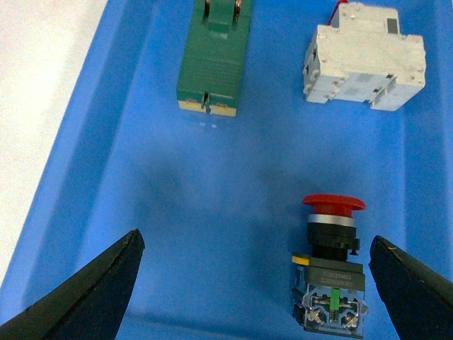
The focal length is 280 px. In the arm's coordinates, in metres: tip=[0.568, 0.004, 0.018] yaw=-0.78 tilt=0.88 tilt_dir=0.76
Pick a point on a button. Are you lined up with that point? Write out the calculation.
Button: at (329, 269)
Going straight down, the gripper lands at: (231, 254)
Offset right in the picture ≈ 0.052 m
Offset up in the picture ≈ -0.009 m
Picture right, in the arm's axes = (cos(yaw), sin(yaw)) = (cos(-0.78), sin(-0.78)) = (0.711, -0.703)
Picture up, in the arm's axes = (-sin(yaw), cos(yaw)) = (0.703, 0.711)
Move = offset right × picture right + offset up × picture up = 0.052 × (0.711, -0.703) + (-0.009) × (0.703, 0.711) = (0.031, -0.043) m
New position = tip + move = (0.568, 0.004) + (0.031, -0.043) = (0.599, -0.039) m
Distance to move = √(0.031² + (-0.043)²) = 0.053 m
Lined up (within 0.02 m)? 0.053 ≥ 0.02, so no
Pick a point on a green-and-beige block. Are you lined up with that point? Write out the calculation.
Green-and-beige block: at (213, 57)
Going straight down, the gripper lands at: (231, 254)
Offset right in the picture ≈ -0.017 m
Offset up in the picture ≈ 0.131 m
Picture right, in the arm's axes = (cos(yaw), sin(yaw)) = (cos(-0.78), sin(-0.78)) = (0.711, -0.703)
Picture up, in the arm's axes = (-sin(yaw), cos(yaw)) = (0.703, 0.711)
Move = offset right × picture right + offset up × picture up = -0.017 × (0.711, -0.703) + 0.131 × (0.703, 0.711) = (0.080, 0.105) m
New position = tip + move = (0.568, 0.004) + (0.080, 0.105) = (0.648, 0.109) m
Distance to move = √(0.080² + 0.105²) = 0.132 m
Lined up (within 0.02 m)? 0.132 ≥ 0.02, so no
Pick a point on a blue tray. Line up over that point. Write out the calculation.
Blue tray: at (213, 199)
Going straight down, the gripper lands at: (231, 254)
Offset right in the picture ≈ -0.014 m
Offset up in the picture ≈ 0.037 m
Picture right, in the arm's axes = (cos(yaw), sin(yaw)) = (cos(-0.78), sin(-0.78)) = (0.711, -0.703)
Picture up, in the arm's axes = (-sin(yaw), cos(yaw)) = (0.703, 0.711)
Move = offset right × picture right + offset up × picture up = -0.014 × (0.711, -0.703) + 0.037 × (0.703, 0.711) = (0.016, 0.036) m
New position = tip + move = (0.568, 0.004) + (0.016, 0.036) = (0.584, 0.040) m
Distance to move = √(0.016² + 0.036²) = 0.039 m
Lined up before moving (within 0.02 m)? 0.039 ≥ 0.02, so no
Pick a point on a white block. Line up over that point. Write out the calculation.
White block: at (364, 67)
Going straight down, the gripper lands at: (231, 254)
Offset right in the picture ≈ 0.086 m
Offset up in the picture ≈ 0.120 m
Picture right, in the arm's axes = (cos(yaw), sin(yaw)) = (cos(-0.78), sin(-0.78)) = (0.711, -0.703)
Picture up, in the arm's axes = (-sin(yaw), cos(yaw)) = (0.703, 0.711)
Move = offset right × picture right + offset up × picture up = 0.086 × (0.711, -0.703) + 0.120 × (0.703, 0.711) = (0.146, 0.025) m
New position = tip + move = (0.568, 0.004) + (0.146, 0.025) = (0.714, 0.029) m
Distance to move = √(0.146² + 0.025²) = 0.148 m
Lined up before moving (within 0.02 m)? 0.148 ≥ 0.02, so no
